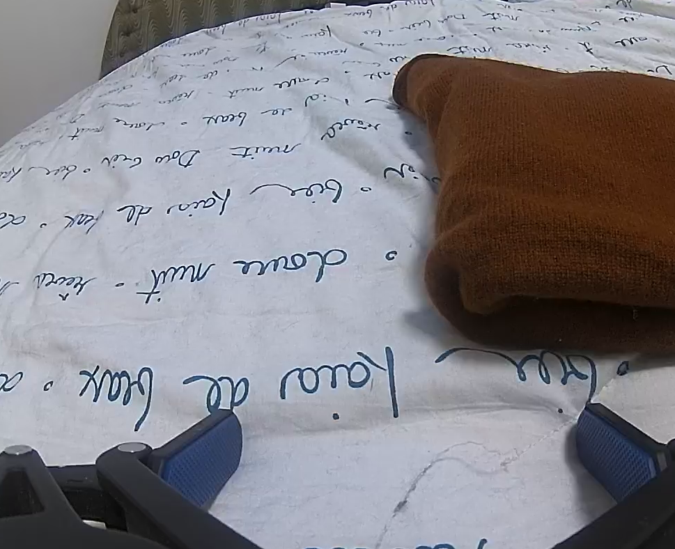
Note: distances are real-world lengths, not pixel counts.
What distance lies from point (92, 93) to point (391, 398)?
1.873ft

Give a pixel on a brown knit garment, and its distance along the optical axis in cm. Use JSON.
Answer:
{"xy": [639, 203], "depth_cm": 15.2}

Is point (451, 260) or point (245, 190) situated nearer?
point (451, 260)

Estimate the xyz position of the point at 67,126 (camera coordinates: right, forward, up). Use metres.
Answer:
(-0.260, 0.435, 0.139)

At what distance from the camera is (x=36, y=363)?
0.189 metres

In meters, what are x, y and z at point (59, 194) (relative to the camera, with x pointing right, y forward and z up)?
(-0.193, 0.320, 0.055)

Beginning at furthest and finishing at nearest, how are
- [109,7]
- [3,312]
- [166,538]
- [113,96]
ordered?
[109,7], [113,96], [3,312], [166,538]

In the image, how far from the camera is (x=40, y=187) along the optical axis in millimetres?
331

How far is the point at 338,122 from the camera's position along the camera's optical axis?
32.7 centimetres

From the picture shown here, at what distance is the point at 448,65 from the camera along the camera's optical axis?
291 millimetres

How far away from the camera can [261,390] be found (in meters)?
0.160

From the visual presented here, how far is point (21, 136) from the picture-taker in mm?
575

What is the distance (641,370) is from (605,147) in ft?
0.285

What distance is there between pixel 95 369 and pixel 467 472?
0.138 m

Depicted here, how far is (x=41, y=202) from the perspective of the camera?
1.035 feet

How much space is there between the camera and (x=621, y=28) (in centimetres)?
48.7

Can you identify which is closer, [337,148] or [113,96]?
[337,148]

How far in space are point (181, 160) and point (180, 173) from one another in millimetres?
18
